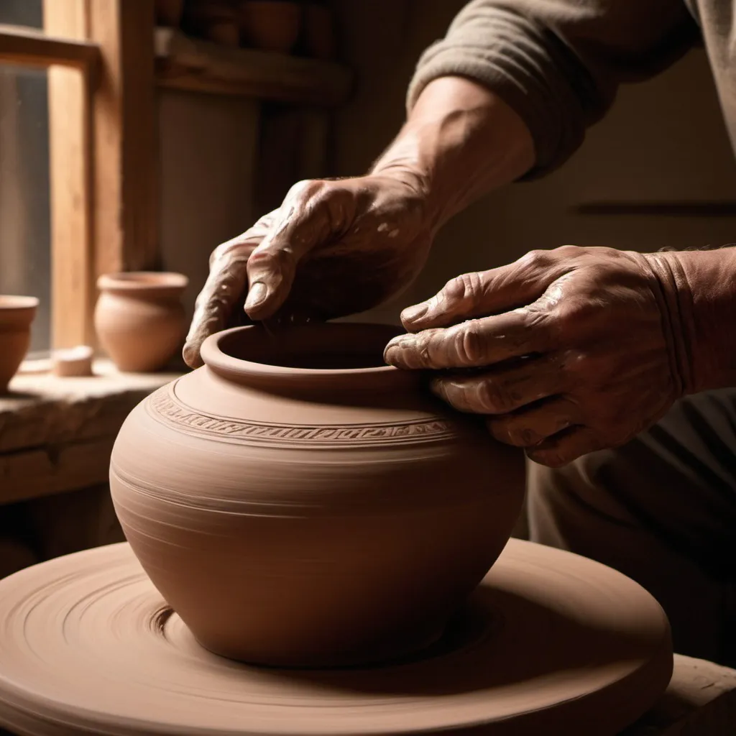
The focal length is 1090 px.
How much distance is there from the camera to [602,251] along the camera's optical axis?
4.09 feet

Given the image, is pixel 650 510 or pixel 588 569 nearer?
pixel 588 569

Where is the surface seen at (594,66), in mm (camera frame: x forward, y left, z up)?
(2029, -420, 560)

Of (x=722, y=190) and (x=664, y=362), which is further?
(x=722, y=190)

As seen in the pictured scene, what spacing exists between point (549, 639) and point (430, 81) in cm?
122

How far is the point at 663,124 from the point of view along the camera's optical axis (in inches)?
118

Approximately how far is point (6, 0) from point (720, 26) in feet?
6.14

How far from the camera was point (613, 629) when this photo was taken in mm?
1255

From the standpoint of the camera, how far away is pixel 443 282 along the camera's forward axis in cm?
347

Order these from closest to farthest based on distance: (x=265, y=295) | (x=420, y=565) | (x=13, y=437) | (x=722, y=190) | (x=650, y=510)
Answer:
1. (x=420, y=565)
2. (x=265, y=295)
3. (x=650, y=510)
4. (x=13, y=437)
5. (x=722, y=190)

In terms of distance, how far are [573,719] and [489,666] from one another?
119 mm

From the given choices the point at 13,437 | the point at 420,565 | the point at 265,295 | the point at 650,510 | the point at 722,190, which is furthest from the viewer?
the point at 722,190

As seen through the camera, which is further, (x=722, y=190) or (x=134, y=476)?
(x=722, y=190)

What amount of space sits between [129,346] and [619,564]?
1.48m

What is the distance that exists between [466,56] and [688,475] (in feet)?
2.80

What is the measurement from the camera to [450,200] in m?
1.89

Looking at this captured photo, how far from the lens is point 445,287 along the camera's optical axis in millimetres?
1196

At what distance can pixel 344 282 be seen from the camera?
63.2 inches

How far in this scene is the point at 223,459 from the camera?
44.1 inches

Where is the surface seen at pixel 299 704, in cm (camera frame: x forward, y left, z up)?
(107, 7, -33)

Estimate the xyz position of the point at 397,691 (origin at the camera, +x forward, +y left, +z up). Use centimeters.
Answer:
(111, -3, -33)

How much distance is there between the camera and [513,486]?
121 cm

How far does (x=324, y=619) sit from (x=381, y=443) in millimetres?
194
